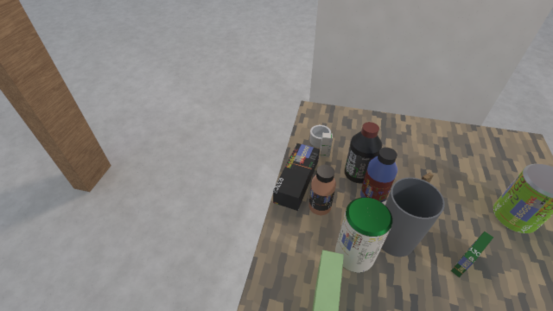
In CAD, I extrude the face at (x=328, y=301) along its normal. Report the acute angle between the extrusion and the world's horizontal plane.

90 deg

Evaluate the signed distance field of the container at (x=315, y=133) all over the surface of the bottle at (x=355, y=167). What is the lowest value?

6.8 centimetres

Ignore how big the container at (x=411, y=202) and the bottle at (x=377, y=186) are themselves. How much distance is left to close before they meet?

3.6 centimetres

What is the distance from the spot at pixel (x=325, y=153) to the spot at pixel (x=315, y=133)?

7.1 centimetres

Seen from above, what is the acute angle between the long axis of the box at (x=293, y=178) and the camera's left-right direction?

69 deg

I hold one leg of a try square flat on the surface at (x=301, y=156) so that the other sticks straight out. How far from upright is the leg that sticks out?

0 deg

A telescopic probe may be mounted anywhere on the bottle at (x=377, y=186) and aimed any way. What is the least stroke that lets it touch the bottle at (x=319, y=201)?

6.3 centimetres

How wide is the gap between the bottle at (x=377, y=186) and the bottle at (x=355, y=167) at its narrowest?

0.7 centimetres

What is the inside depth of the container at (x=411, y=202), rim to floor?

11.5 centimetres

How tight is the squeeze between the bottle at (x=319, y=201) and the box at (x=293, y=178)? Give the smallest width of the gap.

1.4 centimetres

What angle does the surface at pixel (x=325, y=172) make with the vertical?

89 deg

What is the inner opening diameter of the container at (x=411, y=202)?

7.1 centimetres

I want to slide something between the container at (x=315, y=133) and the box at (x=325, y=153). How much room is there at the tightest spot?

1.3 centimetres

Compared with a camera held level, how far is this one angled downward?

46 deg

